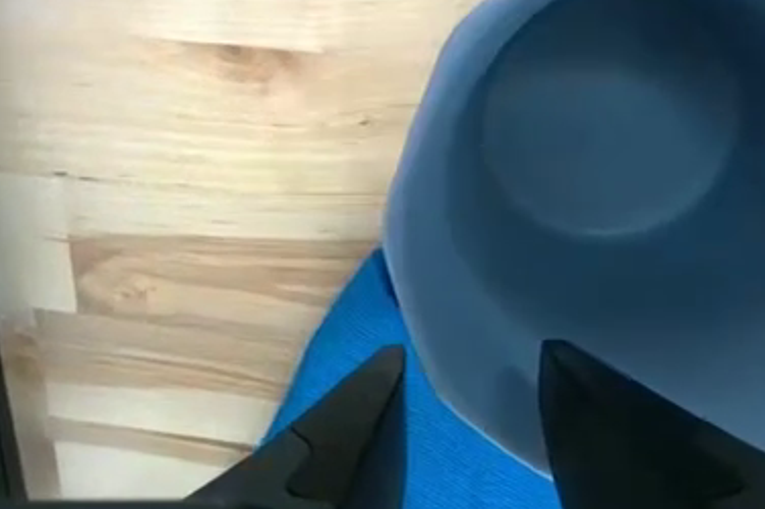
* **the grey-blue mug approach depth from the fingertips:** 61 millimetres
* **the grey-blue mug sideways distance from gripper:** right: 66 millimetres
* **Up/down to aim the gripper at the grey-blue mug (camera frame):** up
